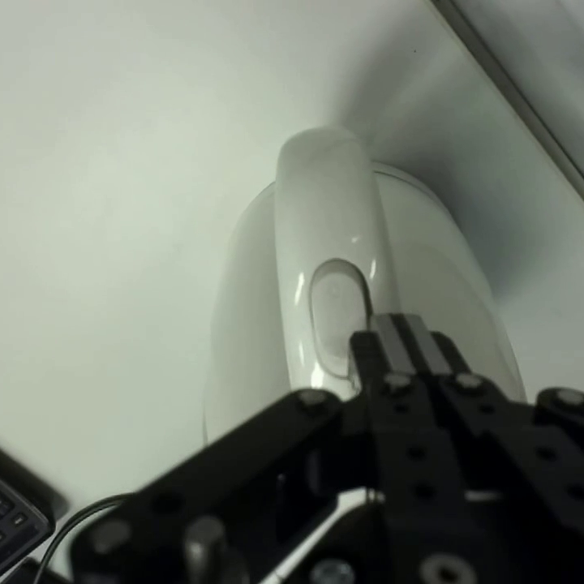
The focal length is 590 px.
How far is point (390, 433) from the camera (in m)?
0.10
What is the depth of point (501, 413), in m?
0.12
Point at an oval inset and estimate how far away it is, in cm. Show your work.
Position in the image: (335, 312)
Edges: (311, 321), (369, 316)
Apparent size = sqrt((369 - 311)^2 + (321 - 316)^2) = 58 px
Actual size ≈ 1.6 cm
Depth = focal length * actual size / apparent size = 590 * 1.6 / 58 = 16.3 cm
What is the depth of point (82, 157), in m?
0.38
